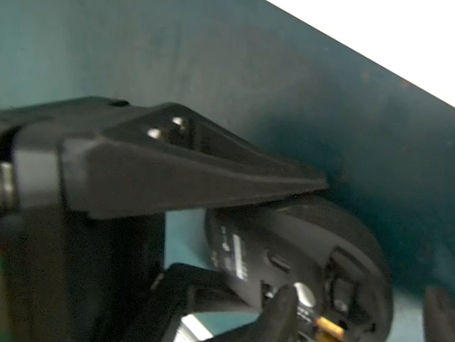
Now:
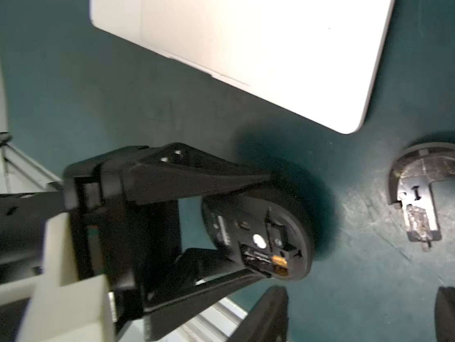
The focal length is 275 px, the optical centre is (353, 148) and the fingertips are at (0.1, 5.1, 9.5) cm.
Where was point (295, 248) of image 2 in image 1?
[368, 320]
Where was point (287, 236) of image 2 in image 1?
[358, 298]
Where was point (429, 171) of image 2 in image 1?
out of view
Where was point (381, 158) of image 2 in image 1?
out of view
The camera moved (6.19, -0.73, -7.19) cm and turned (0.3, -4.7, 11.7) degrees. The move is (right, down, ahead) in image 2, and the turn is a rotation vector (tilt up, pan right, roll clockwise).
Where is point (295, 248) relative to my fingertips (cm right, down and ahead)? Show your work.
Same point in image 1: (368, 320)
Lens distortion: small
Corrected for the turn = (368, 320) rotated by (-0.3, 4.7, -11.7) degrees = (426, 315)
Parallax in x = 426 - 295 = 131 px
Pixels from centre = 426 - 353 = 73 px
Depth = (focal length · move right - pixels from centre · move ahead) / parallax = (275 · 6.19 - 73 · (-7.19)) / 131 = (1702.25 - (-524.87)) / 131 = 2227.12 / 131 = 17.0 cm
Right of the camera ≈ -3.6 cm
Down from the camera ≈ 5.8 cm
From the fingertips = (right, down, depth) - fingertips = (-3.6, 5.8, 17.0) - (0.1, 5.1, 9.5) = (-3.7, 0.7, 7.5) cm
Between the fingers? no
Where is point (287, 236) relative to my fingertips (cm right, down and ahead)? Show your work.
Same point in image 1: (358, 298)
Lens distortion: small
Corrected for the turn = (358, 298) rotated by (-0.3, 4.7, -11.7) degrees = (411, 295)
Parallax in x = 411 - 287 = 124 px
Pixels from centre = 411 - 353 = 58 px
Depth = (focal length · move right - pixels from centre · move ahead) / parallax = (275 · 6.19 - 58 · (-7.19)) / 124 = (1702.25 - (-417.02)) / 124 = 2119.27 / 124 = 17.1 cm
Right of the camera ≈ -4.1 cm
Down from the camera ≈ 5.1 cm
From the fingertips = (right, down, depth) - fingertips = (-4.1, 5.1, 17.1) - (0.1, 5.1, 9.5) = (-4.2, 0.0, 7.6) cm
Between the fingers? no
